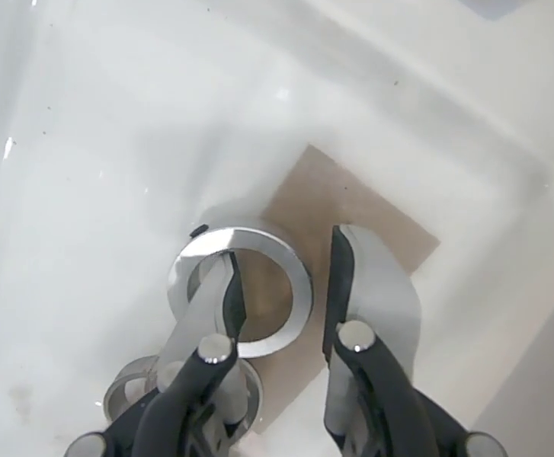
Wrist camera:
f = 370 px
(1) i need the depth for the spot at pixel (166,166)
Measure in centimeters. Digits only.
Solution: 12.6
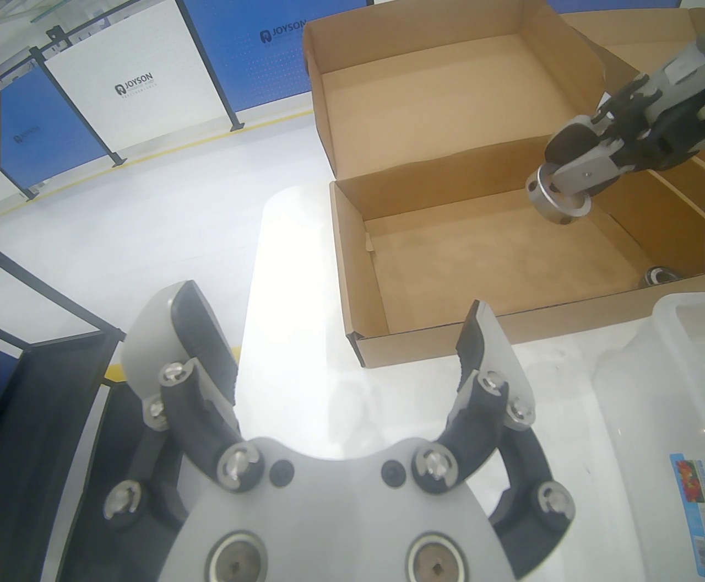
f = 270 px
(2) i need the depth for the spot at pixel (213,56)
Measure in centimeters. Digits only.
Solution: 216.1
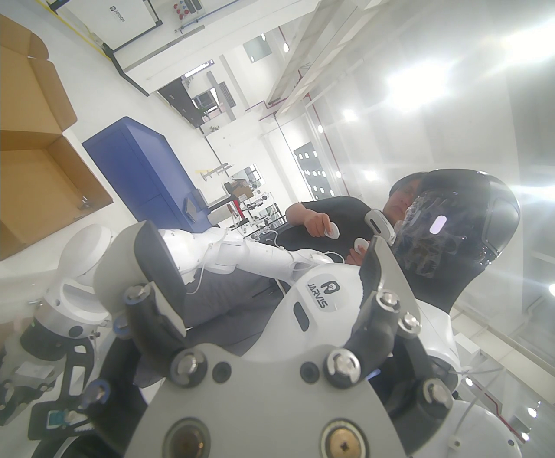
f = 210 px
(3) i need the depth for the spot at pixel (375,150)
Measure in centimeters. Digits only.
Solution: 508.6
